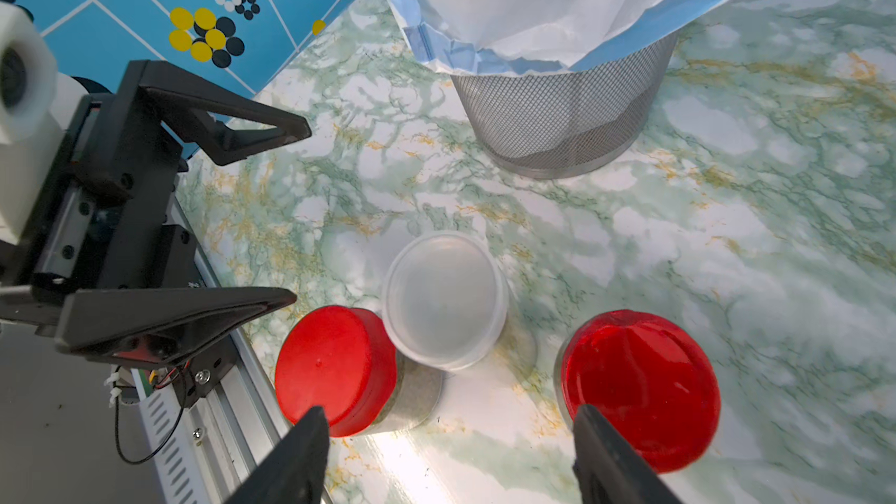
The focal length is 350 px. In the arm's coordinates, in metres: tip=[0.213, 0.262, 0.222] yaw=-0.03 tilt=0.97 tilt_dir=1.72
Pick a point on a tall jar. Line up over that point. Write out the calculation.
Tall jar: pixel (444, 298)
Going straight down, the gripper lands at: (511, 426)
Gap right in the image ~ -0.010 m
Gap up in the image ~ 0.046 m
Image right, in the arm's axes = (cos(yaw), sin(yaw)) = (cos(-0.03), sin(-0.03)) = (1.000, -0.030)
Image up, in the arm's axes = (-sin(yaw), cos(yaw)) = (0.030, 1.000)
Move = gap right * image right + gap up * image up = -0.010 * (1.000, -0.030) + 0.046 * (0.030, 1.000) = (-0.009, 0.046) m
New position = tip + move = (0.213, 0.262) + (-0.009, 0.046) = (0.204, 0.308) m
Length of the move = sqrt((-0.009)**2 + 0.046**2) = 0.047 m
Lined up already (within 0.02 m)? 0.047 >= 0.02, so no
